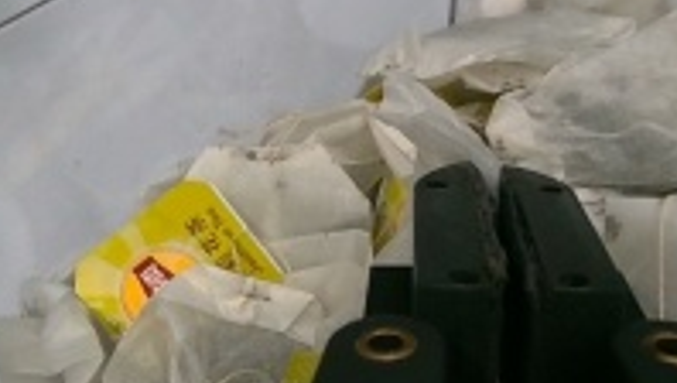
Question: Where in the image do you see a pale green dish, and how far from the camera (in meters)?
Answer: I'd need a view that shows the pale green dish, and this one doesn't.

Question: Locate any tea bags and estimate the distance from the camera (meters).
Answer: (661, 104), 0.13 m

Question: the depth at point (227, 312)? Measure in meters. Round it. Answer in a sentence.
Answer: The depth of point (227, 312) is 0.11 m.

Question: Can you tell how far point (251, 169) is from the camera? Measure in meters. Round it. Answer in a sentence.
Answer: From the lens, point (251, 169) is about 0.13 m away.

